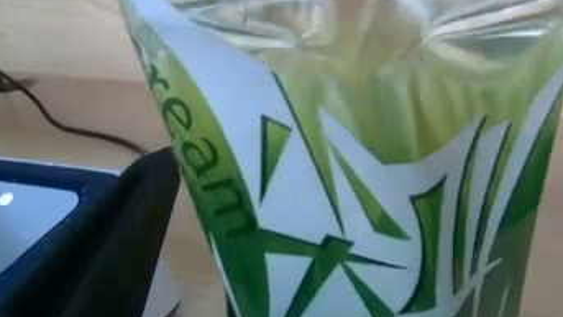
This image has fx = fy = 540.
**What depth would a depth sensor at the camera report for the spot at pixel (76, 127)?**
It's about 48.2 cm away.

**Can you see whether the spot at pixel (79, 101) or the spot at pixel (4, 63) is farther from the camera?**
It would be the spot at pixel (4, 63).

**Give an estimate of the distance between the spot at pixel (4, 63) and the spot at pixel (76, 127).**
It's about 26.8 cm.

